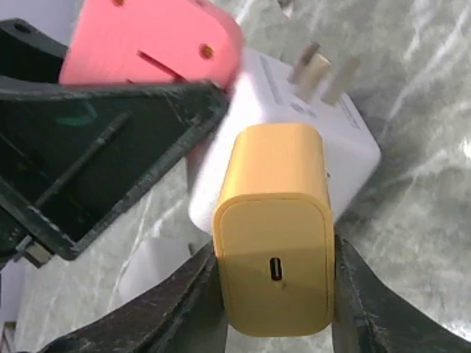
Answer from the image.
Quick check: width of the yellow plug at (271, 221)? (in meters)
It's about 0.03 meters across.
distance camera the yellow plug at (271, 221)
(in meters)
Close to 0.12 meters.
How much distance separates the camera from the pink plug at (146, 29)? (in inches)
It's roughly 7 inches from the lens.
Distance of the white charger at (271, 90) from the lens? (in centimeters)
Its depth is about 19 centimeters.
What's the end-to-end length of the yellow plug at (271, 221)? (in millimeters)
Somewhere around 56 millimeters.
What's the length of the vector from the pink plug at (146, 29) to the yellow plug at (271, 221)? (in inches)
Roughly 4 inches.
